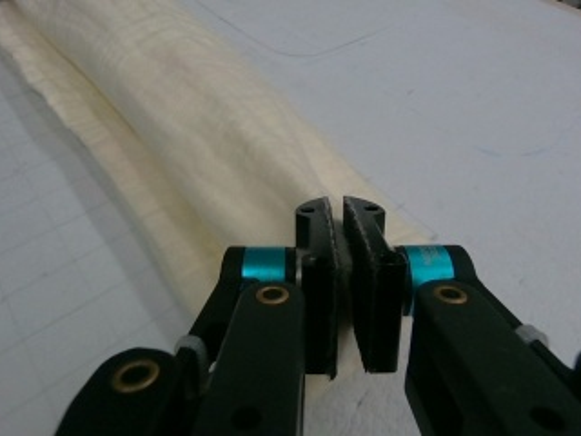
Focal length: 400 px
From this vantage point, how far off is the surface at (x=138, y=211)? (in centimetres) 16.1 centimetres.
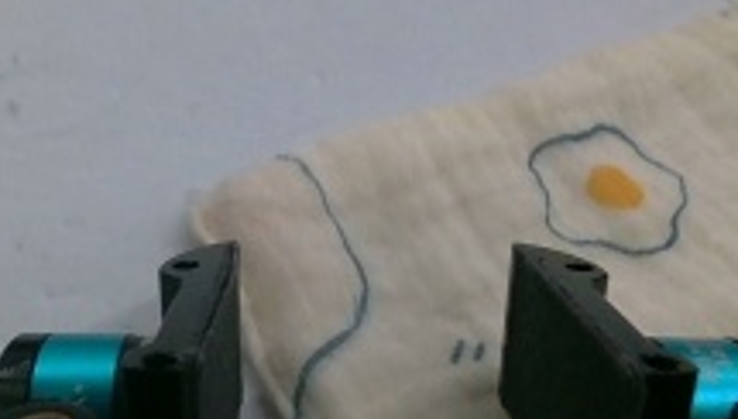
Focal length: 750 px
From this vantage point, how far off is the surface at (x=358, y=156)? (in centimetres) 12.5 centimetres.
